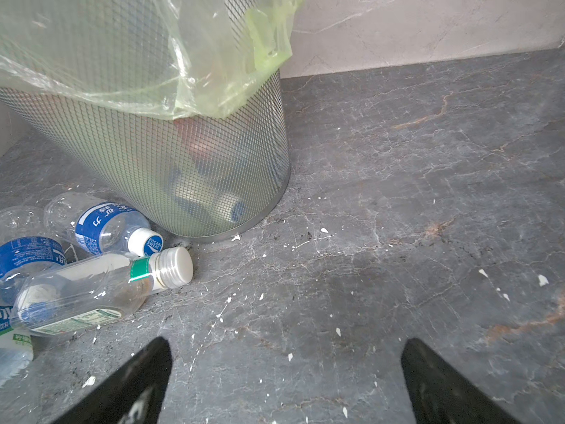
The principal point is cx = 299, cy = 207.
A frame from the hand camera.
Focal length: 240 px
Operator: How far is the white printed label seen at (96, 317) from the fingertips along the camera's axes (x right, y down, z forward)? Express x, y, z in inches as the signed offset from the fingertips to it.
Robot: (-7.7, 2.0, 5.9)
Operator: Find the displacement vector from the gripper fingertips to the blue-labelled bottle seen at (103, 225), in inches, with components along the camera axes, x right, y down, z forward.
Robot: (-8.1, -1.4, 6.8)
